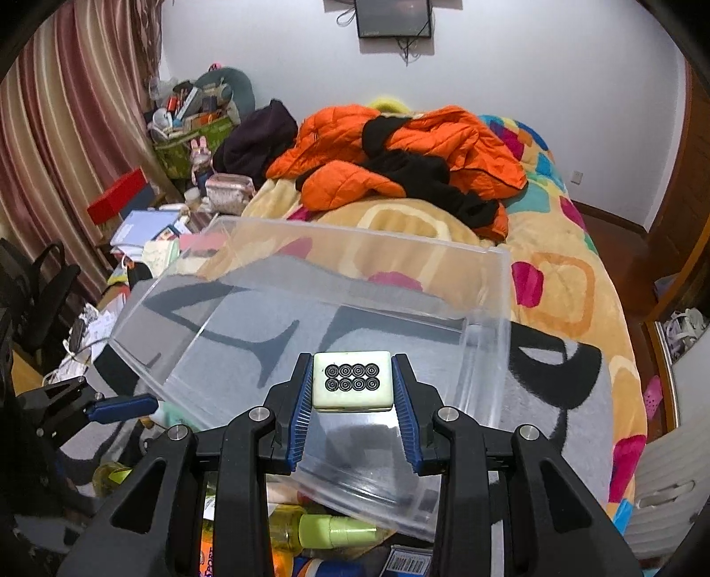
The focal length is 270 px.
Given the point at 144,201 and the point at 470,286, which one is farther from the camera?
the point at 144,201

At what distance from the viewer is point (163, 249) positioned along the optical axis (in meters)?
0.66

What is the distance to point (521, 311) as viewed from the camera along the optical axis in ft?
1.32

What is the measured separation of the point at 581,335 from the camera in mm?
328

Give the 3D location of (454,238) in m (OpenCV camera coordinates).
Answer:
(0.167, -0.090, 0.409)

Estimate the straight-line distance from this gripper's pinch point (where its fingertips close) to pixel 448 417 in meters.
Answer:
0.06

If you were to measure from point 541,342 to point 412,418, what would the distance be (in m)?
0.17

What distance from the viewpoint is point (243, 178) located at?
0.80 m

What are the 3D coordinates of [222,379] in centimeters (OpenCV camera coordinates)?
(-10.7, 7.2, 20.6)

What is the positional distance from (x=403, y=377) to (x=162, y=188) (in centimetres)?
208.8

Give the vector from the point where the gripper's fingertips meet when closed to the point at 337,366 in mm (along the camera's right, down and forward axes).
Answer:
(-6, -6, -16)

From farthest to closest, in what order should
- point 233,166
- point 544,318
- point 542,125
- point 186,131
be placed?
1. point 186,131
2. point 542,125
3. point 233,166
4. point 544,318

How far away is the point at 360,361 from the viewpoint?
115 millimetres

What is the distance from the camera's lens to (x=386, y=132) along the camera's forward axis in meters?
0.56

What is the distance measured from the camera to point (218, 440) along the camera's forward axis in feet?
0.22

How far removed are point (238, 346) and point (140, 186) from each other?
1.14 metres

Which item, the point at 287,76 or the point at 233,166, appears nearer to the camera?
the point at 233,166

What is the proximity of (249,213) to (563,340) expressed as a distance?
0.75 metres

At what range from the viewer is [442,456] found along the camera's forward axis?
0.206 ft

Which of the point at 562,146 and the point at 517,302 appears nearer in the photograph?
the point at 517,302

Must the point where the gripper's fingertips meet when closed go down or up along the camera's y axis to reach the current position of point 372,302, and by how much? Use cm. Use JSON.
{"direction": "up", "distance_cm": 2.9}

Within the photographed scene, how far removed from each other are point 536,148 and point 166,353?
1.06m

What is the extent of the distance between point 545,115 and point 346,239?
1766mm

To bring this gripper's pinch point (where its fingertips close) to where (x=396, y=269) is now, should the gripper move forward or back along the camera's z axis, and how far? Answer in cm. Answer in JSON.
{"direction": "forward", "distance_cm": 7.5}

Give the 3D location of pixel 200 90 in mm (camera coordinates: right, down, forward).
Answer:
(-971, -1335, 1217)

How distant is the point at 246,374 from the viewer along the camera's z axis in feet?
0.68

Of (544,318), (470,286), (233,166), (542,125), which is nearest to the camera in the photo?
(470,286)
